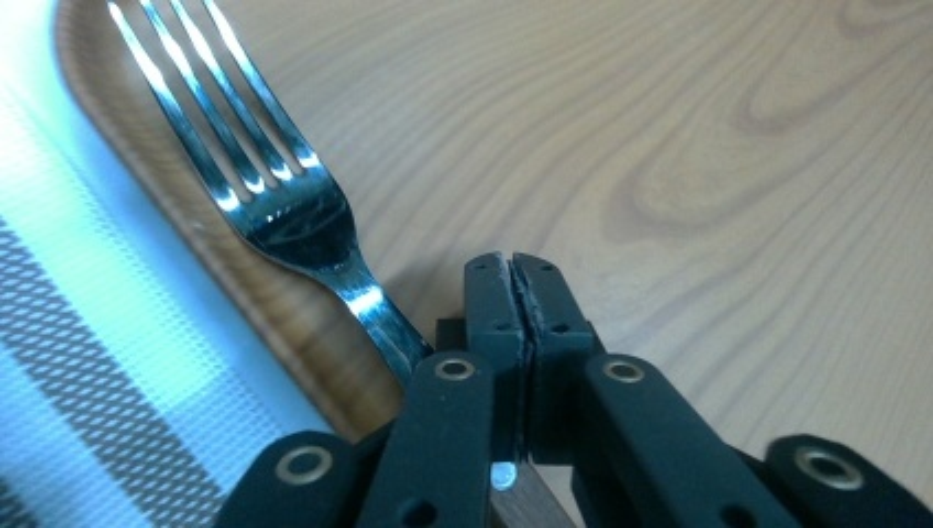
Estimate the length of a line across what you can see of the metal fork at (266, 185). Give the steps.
Actual size ≈ 2.4 cm
Endpoints: (223, 215), (313, 154)
Apparent size = √((313 − 223)² + (215 − 154)²) = 109 px
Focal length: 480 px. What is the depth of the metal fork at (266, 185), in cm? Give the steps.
Depth = focal length × actual size / apparent size = 480 × 2.4 / 109 = 10.6 cm
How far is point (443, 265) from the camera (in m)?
0.118
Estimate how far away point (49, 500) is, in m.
0.081
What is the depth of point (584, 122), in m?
0.147
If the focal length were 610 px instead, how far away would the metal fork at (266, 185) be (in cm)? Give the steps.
Depth = focal length × actual size / apparent size = 610 × 2.4 / 109 = 13.4 cm
